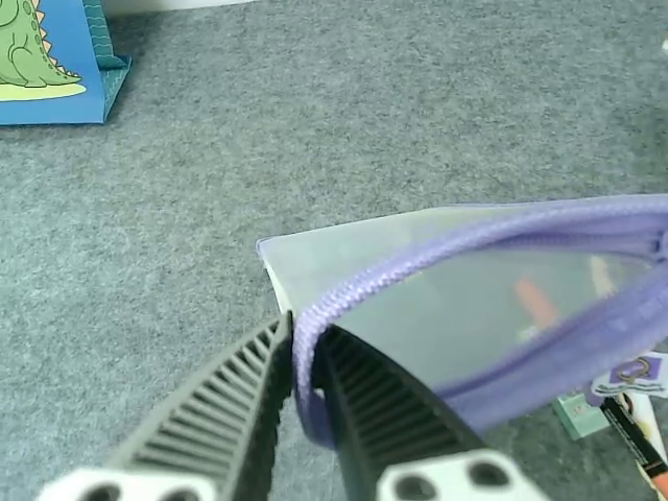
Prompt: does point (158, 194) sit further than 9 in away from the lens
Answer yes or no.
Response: Yes

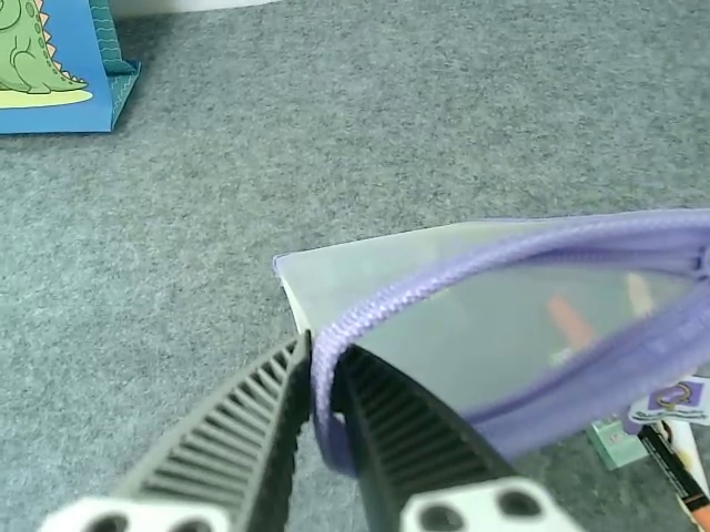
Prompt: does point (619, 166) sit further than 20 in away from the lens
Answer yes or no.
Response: No

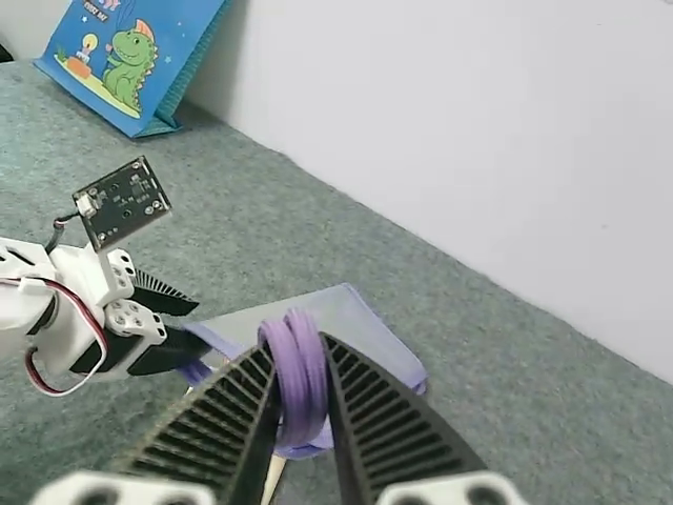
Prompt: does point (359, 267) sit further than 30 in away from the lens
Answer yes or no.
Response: No

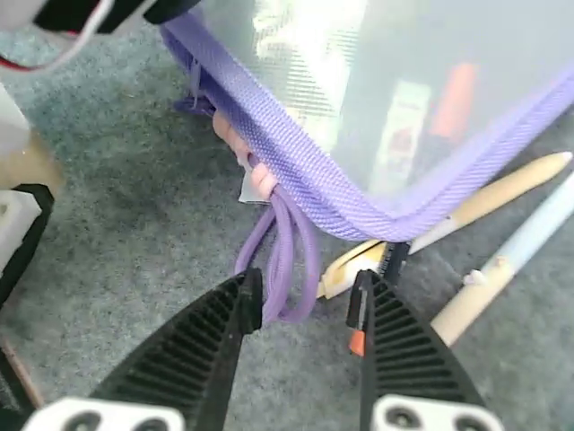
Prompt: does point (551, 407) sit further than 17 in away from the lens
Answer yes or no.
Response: No

